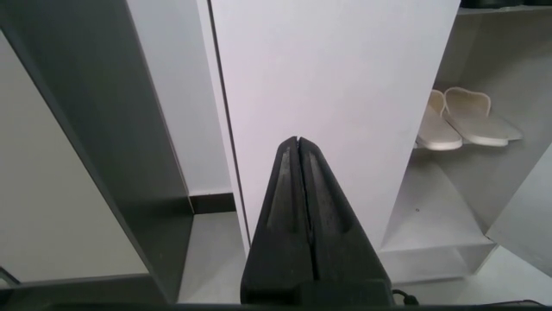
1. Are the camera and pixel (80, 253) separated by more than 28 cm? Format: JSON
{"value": true}
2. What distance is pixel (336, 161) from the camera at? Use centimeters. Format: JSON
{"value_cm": 44.1}
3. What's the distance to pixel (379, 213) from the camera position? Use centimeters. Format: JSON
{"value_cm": 53.0}
